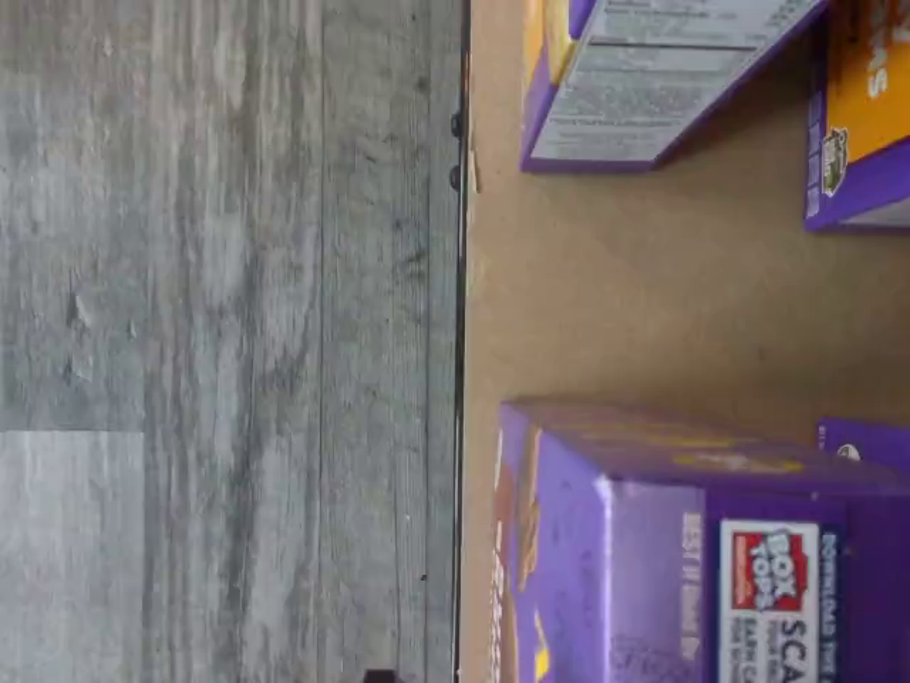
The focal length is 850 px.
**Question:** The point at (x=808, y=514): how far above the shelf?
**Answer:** 20.3cm

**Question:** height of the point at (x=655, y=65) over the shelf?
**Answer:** 11.5cm

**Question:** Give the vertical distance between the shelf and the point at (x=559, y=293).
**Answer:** 0.0cm

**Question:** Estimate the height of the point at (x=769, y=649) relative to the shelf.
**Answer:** 20.5cm

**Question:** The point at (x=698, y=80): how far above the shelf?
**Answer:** 10.6cm

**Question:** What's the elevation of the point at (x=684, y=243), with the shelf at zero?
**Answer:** 0.0cm

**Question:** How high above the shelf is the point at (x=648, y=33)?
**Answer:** 13.4cm

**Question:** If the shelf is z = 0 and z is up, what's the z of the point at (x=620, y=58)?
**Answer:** 12.0cm

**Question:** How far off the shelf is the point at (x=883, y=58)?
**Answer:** 5.8cm

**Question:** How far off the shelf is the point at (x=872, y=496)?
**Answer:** 20.2cm

